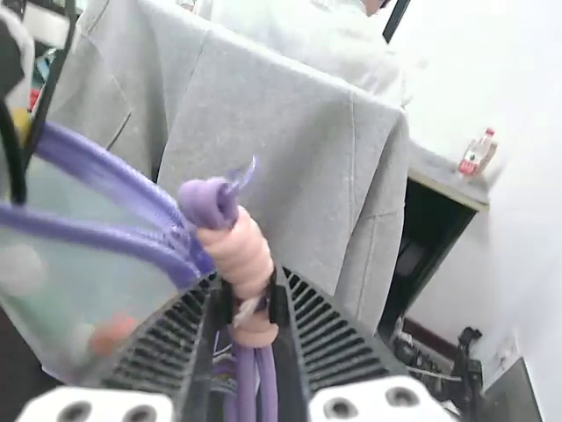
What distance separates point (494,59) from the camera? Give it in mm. about 1642 millimeters
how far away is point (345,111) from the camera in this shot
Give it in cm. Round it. about 44 centimeters
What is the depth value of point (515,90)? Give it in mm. about 1626 millimeters
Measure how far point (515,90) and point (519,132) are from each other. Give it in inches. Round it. about 7 inches
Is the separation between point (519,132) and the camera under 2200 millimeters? yes
